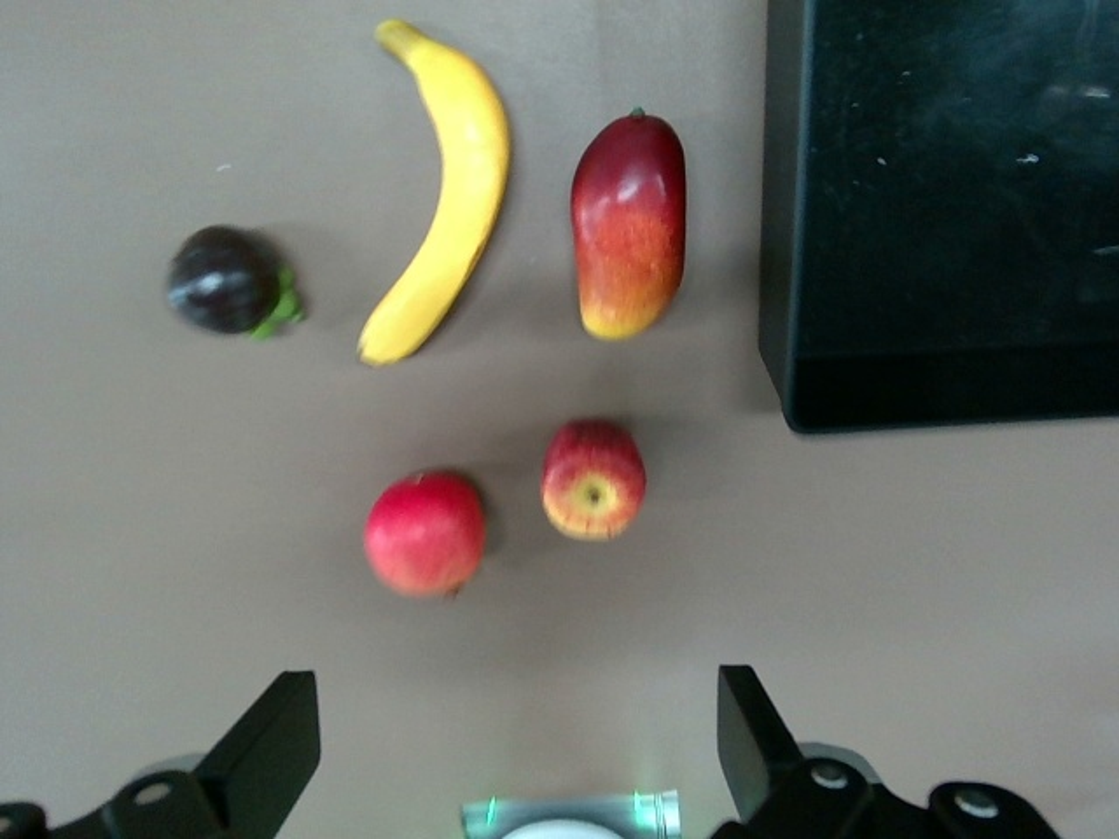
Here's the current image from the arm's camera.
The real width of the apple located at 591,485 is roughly 0.063 meters.
